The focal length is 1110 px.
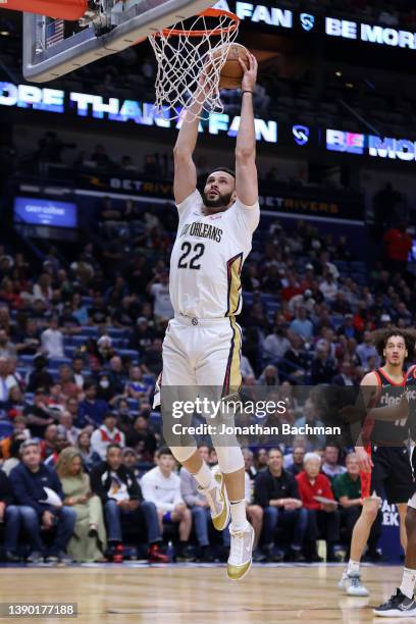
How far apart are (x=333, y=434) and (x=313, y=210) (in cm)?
1338

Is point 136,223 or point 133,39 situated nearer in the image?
point 133,39

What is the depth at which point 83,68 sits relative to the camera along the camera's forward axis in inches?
824

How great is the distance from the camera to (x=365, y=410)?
9.22 metres

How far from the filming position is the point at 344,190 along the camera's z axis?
2758 centimetres

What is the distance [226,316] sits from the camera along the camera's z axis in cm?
705

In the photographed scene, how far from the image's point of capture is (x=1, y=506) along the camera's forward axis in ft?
39.3

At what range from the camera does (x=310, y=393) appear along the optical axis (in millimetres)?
16844

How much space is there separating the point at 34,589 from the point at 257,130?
1452 cm

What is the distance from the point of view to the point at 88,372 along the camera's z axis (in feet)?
55.9

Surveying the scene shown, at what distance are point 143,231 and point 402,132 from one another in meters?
6.31

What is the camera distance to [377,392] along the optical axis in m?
9.02

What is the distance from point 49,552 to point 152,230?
11017 mm

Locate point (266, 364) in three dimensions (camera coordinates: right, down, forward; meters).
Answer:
(1.02, 0.91, 19.41)

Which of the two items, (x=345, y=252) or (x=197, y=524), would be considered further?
(x=345, y=252)

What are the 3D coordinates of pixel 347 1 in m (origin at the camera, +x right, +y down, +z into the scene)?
(2.95, -6.58, 23.62)

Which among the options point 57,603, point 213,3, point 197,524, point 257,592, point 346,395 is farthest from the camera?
point 346,395

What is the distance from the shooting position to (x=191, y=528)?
43.2 ft

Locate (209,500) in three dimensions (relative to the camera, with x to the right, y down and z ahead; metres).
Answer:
(0.01, 1.25, 7.42)

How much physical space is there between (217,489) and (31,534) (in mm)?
5281

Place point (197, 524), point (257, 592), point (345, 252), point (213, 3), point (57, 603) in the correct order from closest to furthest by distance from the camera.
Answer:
point (213, 3) < point (57, 603) < point (257, 592) < point (197, 524) < point (345, 252)

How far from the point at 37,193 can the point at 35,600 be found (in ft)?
51.3
